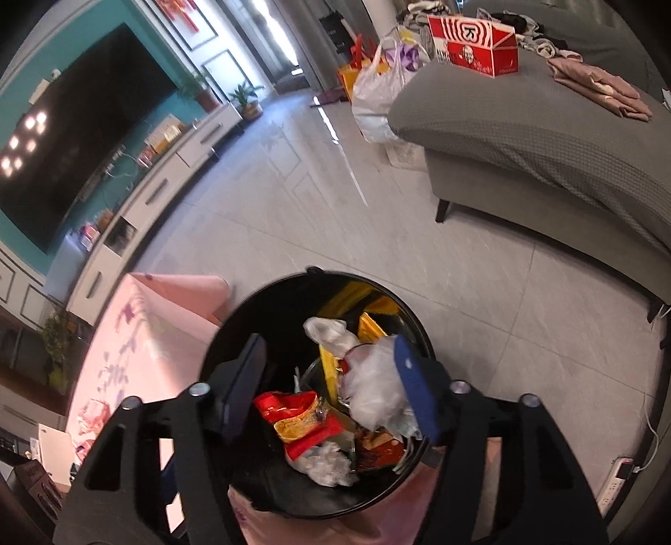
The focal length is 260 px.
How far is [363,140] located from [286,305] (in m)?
1.07

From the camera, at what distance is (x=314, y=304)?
27.3 cm

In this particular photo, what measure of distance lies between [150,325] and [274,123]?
187.2 cm

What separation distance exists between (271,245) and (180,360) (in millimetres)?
693

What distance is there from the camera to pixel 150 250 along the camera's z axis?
59.84 inches

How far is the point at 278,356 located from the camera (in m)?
0.31

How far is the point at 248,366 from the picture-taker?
0.09 metres

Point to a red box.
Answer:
(474,37)

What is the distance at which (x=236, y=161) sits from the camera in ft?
5.23

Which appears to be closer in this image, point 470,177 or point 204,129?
point 470,177

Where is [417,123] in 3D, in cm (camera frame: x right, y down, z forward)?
(16.2, -28.2, 41.3)

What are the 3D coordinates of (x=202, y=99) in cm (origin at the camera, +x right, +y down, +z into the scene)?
(-109.0, -145.1, 160.9)

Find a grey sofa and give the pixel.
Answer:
(545, 138)

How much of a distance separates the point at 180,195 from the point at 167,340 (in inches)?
69.49

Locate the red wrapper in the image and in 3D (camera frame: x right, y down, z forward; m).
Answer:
(297,411), at (-0.035, 0.142, 0.235)

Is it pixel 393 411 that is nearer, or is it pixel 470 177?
pixel 393 411

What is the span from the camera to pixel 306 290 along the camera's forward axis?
25.6 centimetres

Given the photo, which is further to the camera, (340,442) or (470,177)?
(470,177)

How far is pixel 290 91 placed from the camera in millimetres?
2116

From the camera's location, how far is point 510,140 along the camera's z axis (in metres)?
0.30
